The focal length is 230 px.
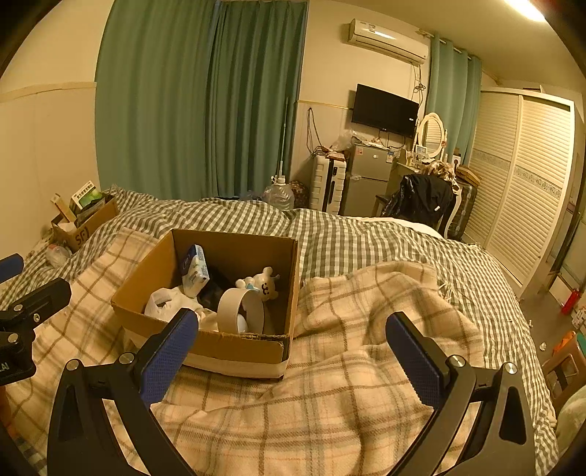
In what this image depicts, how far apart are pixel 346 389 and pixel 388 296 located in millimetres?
174

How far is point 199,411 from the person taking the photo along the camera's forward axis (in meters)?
0.199

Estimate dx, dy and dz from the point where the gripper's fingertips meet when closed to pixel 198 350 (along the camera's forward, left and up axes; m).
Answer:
(0.078, 0.102, -0.076)

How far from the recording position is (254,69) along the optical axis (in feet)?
5.831

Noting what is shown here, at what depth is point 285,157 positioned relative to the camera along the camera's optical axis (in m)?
2.264

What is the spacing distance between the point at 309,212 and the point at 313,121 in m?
1.860

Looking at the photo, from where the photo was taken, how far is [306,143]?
2170 mm

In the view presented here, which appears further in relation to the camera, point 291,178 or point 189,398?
point 291,178

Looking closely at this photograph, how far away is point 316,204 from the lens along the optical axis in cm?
206.1

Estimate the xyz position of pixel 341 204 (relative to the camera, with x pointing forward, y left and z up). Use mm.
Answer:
(2138, -475, 399)

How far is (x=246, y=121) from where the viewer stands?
6.725ft

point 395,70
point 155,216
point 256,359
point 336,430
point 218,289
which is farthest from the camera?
point 395,70

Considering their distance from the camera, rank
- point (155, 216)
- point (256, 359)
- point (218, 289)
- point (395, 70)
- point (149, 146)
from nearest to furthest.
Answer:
point (256, 359)
point (218, 289)
point (155, 216)
point (149, 146)
point (395, 70)

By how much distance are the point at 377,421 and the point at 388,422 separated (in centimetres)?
1.2

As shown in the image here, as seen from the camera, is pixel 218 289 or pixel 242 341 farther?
pixel 218 289

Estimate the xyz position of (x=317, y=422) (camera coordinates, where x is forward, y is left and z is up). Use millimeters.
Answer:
(166, -24, -170)

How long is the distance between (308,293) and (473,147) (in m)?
3.068

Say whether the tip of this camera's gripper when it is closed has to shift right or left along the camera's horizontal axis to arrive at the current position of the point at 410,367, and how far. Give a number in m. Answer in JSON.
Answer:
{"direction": "right", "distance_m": 0.048}

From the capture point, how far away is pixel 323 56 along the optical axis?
1689 millimetres

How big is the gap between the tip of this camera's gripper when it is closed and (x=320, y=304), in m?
0.217

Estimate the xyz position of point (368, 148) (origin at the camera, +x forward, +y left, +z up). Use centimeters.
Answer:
(182.9, -68.3, 88.0)

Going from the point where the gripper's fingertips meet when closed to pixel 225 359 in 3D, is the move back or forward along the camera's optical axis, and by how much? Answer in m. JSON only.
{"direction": "forward", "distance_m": 0.084}

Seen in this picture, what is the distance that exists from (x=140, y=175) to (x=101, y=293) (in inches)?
43.78

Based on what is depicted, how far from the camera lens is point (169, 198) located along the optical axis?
1.541 metres

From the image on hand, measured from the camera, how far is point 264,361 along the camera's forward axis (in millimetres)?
215

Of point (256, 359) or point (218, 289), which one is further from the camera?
point (218, 289)

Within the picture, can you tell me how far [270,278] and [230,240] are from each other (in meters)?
0.087
